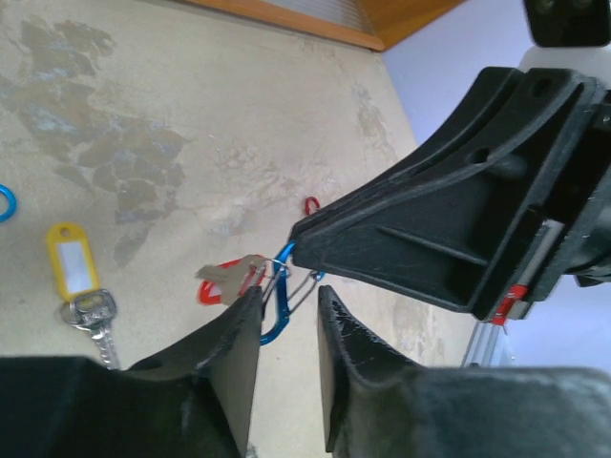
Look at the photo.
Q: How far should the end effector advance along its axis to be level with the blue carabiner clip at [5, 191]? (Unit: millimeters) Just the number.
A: 68
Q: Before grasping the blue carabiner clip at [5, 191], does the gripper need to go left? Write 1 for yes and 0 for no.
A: 1
